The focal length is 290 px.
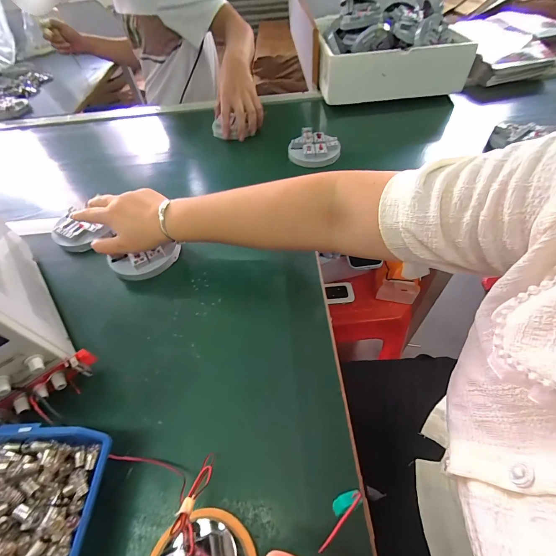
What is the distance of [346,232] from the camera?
12.24 inches

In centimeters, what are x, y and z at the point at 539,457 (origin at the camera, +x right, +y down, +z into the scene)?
(18.2, 12.5, 20.2)

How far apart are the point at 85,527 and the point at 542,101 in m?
1.210

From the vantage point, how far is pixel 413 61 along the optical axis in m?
0.681

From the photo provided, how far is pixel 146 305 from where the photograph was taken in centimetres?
39.7

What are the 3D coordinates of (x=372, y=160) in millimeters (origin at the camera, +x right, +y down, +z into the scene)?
(290, -358, 888)

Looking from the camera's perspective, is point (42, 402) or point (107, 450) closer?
point (107, 450)

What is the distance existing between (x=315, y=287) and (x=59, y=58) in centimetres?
154.7

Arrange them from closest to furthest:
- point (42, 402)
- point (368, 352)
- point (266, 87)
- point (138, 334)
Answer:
point (42, 402) < point (138, 334) < point (368, 352) < point (266, 87)

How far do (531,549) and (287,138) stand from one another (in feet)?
3.109

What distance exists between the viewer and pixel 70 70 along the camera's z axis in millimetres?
1239

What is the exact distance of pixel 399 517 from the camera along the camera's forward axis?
0.341m

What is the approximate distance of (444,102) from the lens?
2.361 feet

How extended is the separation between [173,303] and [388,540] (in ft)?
1.252

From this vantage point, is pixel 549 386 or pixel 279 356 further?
pixel 279 356

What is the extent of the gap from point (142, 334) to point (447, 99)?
0.857 m

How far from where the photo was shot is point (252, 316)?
0.376m

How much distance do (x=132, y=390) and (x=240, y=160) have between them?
58.5 cm

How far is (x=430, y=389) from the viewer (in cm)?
42.2

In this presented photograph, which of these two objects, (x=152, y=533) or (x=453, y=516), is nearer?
(x=152, y=533)

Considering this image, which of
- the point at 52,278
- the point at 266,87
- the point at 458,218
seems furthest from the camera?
the point at 266,87

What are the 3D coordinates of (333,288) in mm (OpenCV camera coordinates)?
(135, 26, 714)

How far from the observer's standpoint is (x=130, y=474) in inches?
11.00
